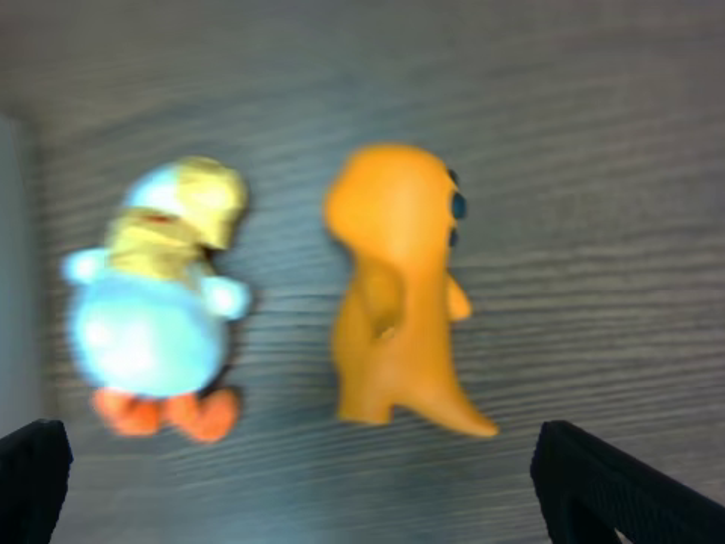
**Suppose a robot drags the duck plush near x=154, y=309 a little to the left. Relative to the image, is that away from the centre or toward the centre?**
away from the centre

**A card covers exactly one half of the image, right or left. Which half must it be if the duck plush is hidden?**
left

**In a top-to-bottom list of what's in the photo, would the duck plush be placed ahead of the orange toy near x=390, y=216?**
no

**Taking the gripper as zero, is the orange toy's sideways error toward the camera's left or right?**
right

